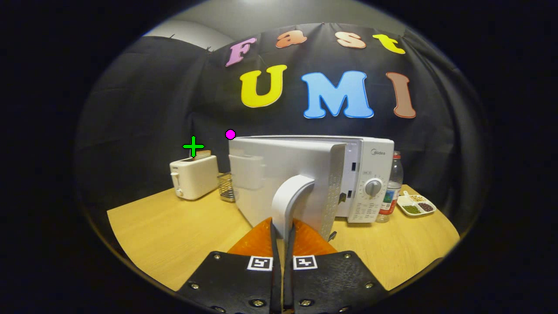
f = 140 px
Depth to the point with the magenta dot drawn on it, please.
roughly 83 cm
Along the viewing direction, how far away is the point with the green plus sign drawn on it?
roughly 95 cm
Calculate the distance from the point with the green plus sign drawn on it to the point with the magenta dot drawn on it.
roughly 39 cm
